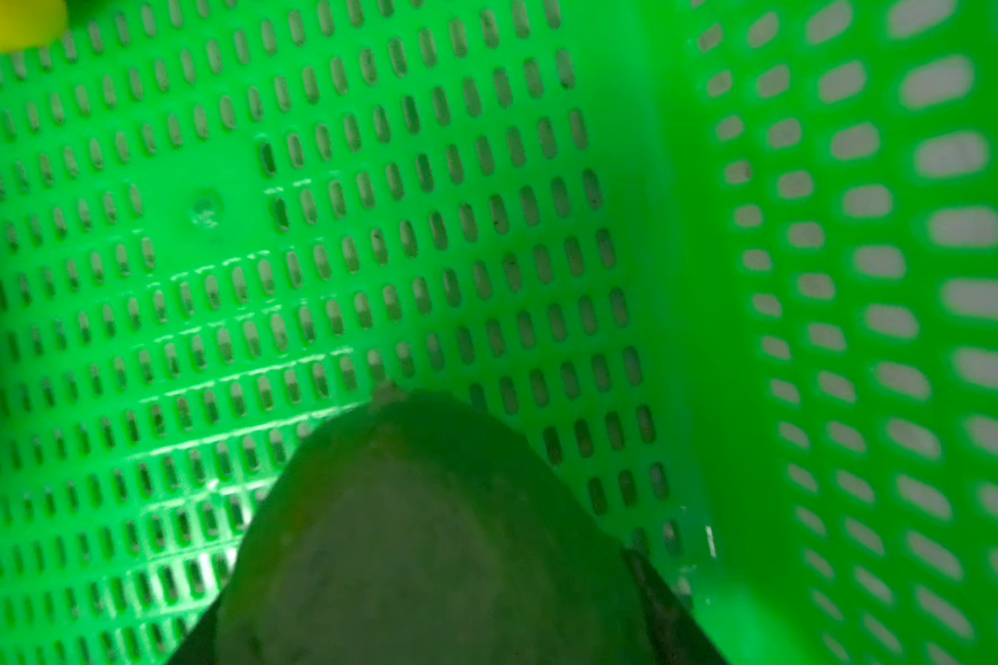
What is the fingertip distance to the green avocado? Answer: Approximately 1.5 in
